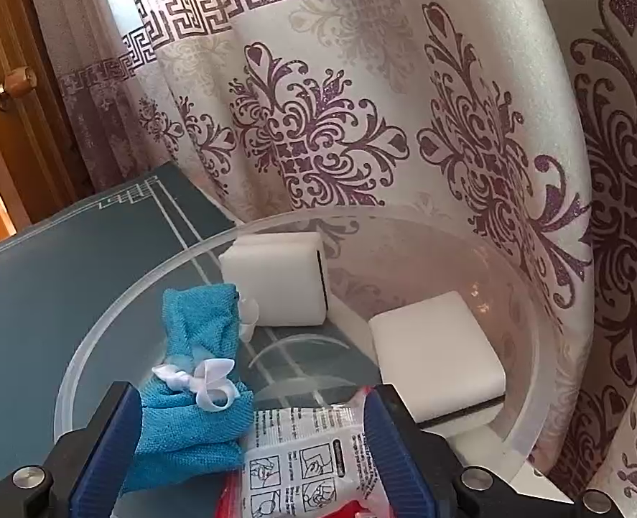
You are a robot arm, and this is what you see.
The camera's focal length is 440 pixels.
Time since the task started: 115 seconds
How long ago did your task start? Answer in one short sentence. The task started 115 seconds ago.
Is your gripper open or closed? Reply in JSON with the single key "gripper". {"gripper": "open"}
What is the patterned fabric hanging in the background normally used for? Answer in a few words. Covering a window
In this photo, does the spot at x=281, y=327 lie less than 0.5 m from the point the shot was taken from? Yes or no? Yes
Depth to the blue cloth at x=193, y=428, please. 0.138 m
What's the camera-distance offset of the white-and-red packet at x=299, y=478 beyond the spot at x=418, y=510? 0.062 m
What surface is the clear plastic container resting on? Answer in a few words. A dark green surface with pale lines
